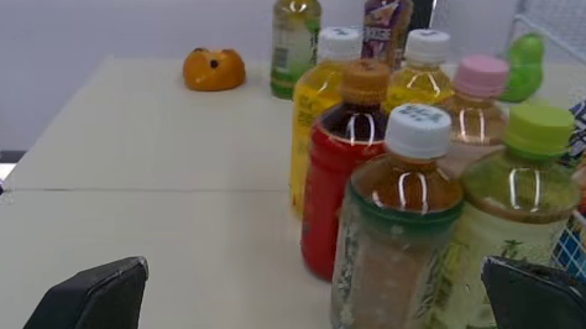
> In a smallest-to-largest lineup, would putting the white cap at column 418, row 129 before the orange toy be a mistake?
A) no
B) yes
A
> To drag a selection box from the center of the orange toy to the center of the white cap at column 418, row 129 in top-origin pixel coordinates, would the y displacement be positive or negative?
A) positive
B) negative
A
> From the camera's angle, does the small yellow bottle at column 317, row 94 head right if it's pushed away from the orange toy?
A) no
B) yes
B
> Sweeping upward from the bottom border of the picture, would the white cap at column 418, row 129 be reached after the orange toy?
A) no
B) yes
A
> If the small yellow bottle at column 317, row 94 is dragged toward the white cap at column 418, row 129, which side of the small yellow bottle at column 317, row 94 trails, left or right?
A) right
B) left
B
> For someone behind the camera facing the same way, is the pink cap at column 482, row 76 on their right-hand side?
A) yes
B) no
A
